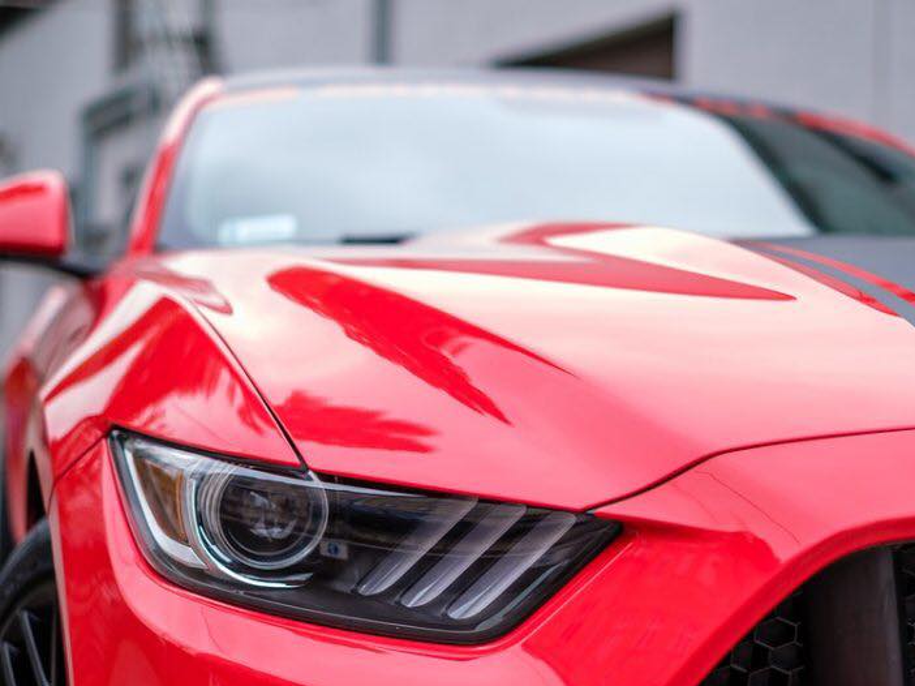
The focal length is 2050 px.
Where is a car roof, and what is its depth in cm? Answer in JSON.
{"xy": [481, 77], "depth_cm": 362.1}
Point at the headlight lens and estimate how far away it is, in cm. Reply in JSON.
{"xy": [349, 545], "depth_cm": 201.5}
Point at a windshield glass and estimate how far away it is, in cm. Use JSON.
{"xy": [537, 170], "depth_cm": 320.6}
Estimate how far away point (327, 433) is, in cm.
203.8
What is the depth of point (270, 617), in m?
1.979
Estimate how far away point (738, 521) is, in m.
1.942
